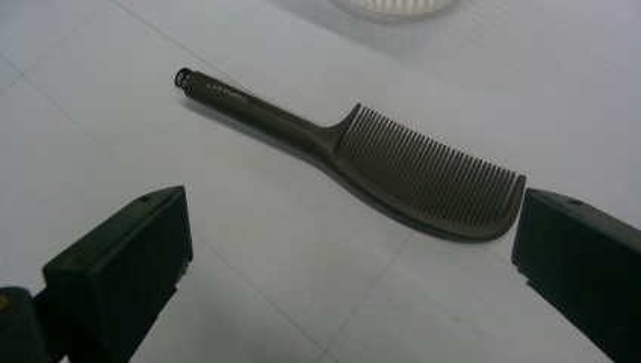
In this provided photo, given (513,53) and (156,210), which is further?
(513,53)

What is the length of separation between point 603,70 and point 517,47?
51 mm

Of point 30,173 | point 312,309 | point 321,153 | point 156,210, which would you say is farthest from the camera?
point 30,173

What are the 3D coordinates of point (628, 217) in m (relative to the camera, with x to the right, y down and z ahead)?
(0.160, 0.019, 0.169)

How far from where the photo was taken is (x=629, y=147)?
18.2 centimetres

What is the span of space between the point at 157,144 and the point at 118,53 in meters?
0.093

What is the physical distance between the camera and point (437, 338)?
161mm

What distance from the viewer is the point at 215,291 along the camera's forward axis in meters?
0.181

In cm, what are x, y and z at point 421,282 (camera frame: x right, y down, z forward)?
(5.2, 5.2, 17.0)

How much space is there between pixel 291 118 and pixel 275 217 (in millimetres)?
59

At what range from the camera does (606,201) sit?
0.569 feet

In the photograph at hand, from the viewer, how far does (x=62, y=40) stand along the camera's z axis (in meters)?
0.263

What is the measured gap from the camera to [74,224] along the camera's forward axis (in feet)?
0.671

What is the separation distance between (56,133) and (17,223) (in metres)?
0.065

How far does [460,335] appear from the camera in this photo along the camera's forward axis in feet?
0.525

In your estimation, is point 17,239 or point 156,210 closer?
point 156,210

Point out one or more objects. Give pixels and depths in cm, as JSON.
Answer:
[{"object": "comb", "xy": [363, 155], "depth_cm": 19.1}]

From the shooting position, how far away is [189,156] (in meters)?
0.212
